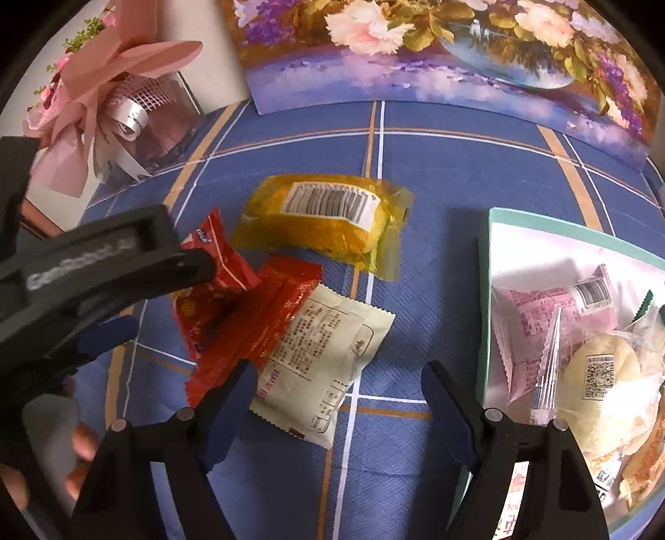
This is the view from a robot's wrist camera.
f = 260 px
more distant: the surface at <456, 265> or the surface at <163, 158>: the surface at <163, 158>
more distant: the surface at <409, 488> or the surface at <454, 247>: the surface at <454, 247>
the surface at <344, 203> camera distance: 128 millimetres
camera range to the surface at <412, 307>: 146 millimetres
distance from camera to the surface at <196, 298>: 137 millimetres
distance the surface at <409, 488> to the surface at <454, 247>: 152 millimetres
